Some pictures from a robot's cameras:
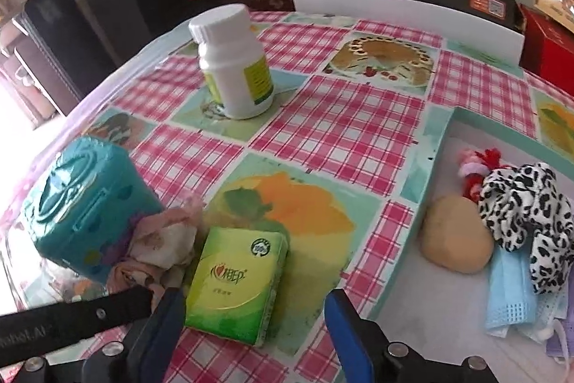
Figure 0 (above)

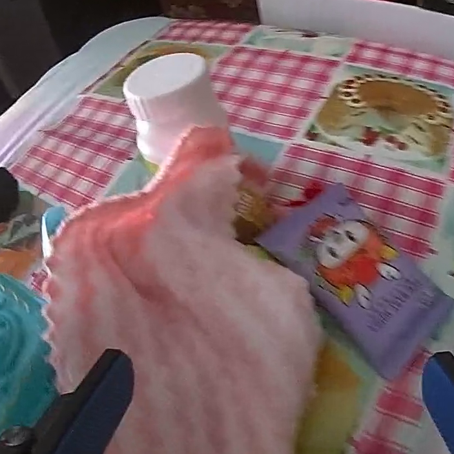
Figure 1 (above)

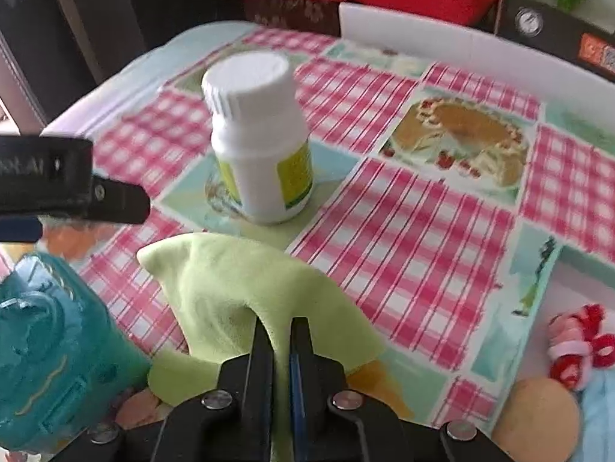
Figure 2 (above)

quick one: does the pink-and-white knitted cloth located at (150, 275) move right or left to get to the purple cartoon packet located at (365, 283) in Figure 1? Right.
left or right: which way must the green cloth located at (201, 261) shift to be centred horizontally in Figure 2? Right.
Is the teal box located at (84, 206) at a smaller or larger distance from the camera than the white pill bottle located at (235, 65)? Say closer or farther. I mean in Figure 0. Closer.
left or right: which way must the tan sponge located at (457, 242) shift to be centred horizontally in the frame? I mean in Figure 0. Left.
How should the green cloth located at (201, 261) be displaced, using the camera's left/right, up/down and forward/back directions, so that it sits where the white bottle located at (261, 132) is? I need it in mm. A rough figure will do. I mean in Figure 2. 23 mm right, 65 mm up, 43 mm forward.
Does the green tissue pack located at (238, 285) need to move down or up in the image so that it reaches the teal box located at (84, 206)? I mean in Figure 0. Up.
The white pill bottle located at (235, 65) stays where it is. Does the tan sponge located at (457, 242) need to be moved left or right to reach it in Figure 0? Left.
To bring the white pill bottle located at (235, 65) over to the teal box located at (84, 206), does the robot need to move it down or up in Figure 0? Down.
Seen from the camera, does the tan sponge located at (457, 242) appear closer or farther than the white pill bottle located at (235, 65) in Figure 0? Closer.
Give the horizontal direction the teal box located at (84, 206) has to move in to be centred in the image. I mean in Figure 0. Right.
